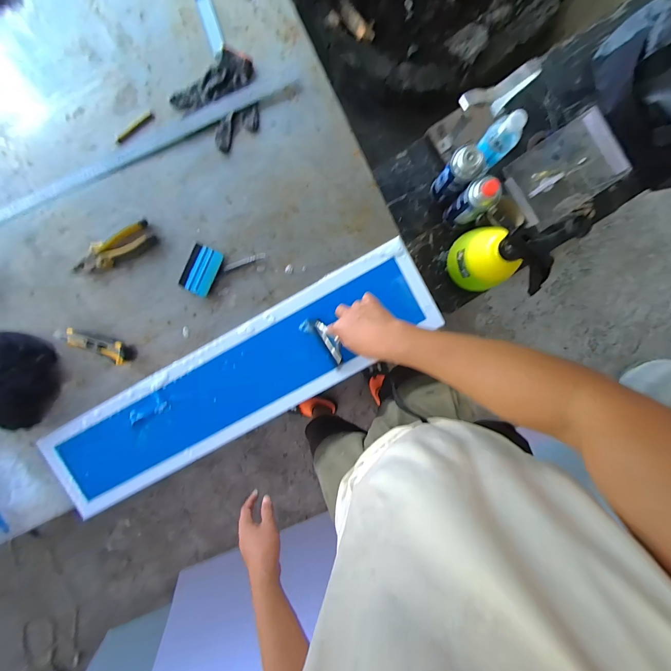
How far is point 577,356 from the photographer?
1.393 m

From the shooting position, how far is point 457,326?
140.9cm

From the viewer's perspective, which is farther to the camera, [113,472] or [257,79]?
[113,472]

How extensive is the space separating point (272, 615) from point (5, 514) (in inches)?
26.43

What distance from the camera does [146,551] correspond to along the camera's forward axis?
59.63 inches

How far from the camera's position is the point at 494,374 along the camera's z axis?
369mm

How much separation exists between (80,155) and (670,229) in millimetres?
2025

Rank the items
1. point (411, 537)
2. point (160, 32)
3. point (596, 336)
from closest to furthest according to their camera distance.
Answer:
1. point (411, 537)
2. point (160, 32)
3. point (596, 336)

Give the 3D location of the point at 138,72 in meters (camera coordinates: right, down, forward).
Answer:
(-0.395, -0.528, 0.647)

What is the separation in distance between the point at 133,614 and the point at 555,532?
6.705ft

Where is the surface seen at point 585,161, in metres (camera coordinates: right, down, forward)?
(0.557, -0.388, 0.717)

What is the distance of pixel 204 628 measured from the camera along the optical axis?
1.377m

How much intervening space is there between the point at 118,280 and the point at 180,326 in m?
0.161

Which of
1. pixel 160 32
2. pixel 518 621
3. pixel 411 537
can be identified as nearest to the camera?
pixel 518 621

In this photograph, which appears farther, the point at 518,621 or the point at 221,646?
the point at 221,646

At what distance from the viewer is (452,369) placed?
400mm

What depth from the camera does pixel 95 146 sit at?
654 mm

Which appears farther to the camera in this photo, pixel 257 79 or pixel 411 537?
pixel 257 79

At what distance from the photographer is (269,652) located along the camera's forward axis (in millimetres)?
451

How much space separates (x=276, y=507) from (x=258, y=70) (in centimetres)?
154.0

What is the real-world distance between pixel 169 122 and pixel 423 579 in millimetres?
860

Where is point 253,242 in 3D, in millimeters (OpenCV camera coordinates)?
(-169, -192, 666)

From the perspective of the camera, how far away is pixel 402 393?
0.736 m
